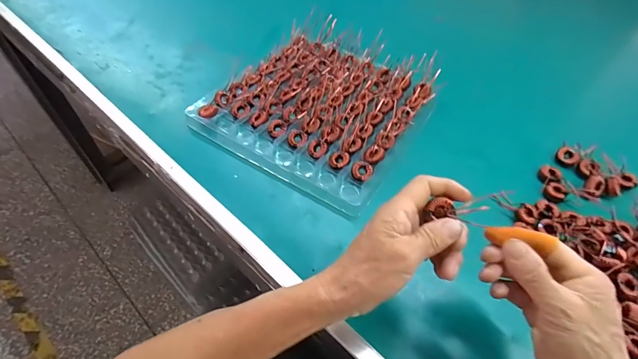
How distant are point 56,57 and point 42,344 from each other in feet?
2.686

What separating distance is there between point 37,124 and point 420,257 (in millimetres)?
1639

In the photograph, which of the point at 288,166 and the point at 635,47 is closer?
the point at 288,166

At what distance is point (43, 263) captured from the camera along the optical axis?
1.109 metres

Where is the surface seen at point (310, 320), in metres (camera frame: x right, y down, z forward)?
(-0.007, 0.112, 0.276)

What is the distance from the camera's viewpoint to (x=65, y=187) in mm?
1286

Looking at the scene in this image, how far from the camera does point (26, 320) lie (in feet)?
3.225

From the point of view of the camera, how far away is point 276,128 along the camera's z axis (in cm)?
49.0

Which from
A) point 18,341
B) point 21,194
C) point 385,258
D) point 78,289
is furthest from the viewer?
point 21,194

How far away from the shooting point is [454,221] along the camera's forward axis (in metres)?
0.280

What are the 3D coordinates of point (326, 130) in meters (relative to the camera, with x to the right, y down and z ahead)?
(0.010, -0.068, 0.487)

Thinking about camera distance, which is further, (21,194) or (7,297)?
(21,194)

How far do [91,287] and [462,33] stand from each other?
1258 mm

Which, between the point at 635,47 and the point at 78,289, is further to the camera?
the point at 78,289

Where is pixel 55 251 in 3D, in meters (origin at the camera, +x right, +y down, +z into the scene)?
(-0.857, 0.234, 1.135)

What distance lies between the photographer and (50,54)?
579mm

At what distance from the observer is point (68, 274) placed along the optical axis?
1.078 m

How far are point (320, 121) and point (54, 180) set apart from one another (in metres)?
1.273

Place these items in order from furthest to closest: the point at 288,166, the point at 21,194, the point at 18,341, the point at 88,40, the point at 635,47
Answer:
the point at 21,194, the point at 18,341, the point at 635,47, the point at 88,40, the point at 288,166

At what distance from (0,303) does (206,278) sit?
0.700 m

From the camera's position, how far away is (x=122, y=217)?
121.3 cm

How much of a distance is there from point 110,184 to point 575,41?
1.438 metres

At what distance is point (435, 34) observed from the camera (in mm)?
821
